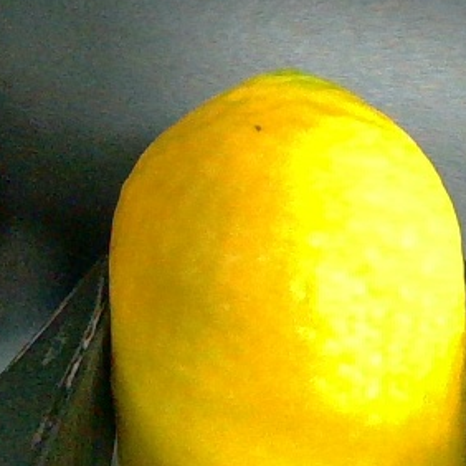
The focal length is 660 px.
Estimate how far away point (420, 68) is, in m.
0.136
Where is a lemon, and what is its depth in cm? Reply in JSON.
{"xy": [286, 271], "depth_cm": 7.1}
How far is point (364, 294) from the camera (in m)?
0.071
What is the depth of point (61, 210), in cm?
13.4
